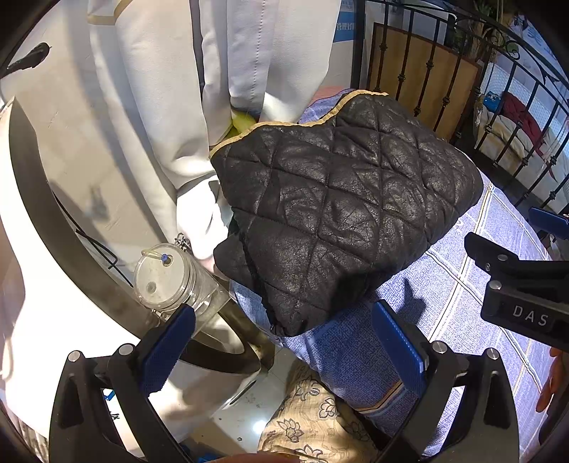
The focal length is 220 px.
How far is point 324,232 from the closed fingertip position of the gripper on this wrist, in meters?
0.106

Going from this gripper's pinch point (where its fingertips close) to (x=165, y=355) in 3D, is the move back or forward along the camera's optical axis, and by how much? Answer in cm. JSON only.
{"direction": "back", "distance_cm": 5.5}

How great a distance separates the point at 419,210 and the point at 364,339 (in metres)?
0.177

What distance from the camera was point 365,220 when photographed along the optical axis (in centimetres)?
22.1

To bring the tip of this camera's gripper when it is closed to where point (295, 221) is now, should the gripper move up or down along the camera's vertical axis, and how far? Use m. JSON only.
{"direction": "up", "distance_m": 0.054}

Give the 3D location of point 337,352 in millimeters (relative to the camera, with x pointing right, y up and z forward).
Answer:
(69, -144, 250)

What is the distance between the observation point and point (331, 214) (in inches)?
8.81

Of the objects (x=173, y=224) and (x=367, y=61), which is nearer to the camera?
(x=173, y=224)

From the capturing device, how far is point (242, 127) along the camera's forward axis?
0.363 meters

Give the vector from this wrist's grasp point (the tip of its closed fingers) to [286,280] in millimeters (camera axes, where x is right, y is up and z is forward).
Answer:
(2, -3, 70)

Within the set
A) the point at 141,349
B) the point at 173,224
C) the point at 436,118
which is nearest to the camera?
the point at 141,349

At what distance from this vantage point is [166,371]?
7.4 centimetres

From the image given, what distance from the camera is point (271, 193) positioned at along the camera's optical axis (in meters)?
0.240

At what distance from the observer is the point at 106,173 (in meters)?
0.391

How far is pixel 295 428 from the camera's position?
9.49 inches

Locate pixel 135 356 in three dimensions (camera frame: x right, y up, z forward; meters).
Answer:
(-0.057, -0.045, 0.061)

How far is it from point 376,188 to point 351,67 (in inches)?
39.20

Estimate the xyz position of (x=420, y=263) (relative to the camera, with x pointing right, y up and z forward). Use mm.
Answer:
(220, -37, 300)

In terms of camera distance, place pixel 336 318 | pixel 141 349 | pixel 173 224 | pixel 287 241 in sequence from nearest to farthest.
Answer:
1. pixel 141 349
2. pixel 287 241
3. pixel 336 318
4. pixel 173 224

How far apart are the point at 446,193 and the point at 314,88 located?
0.925 ft

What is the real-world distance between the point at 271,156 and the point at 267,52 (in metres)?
0.154

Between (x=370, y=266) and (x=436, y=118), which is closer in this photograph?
(x=370, y=266)

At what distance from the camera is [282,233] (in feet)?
0.717

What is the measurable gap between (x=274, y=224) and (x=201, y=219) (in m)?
0.167

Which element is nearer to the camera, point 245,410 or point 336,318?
point 336,318

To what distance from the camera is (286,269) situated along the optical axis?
204mm

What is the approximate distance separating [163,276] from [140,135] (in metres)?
0.211
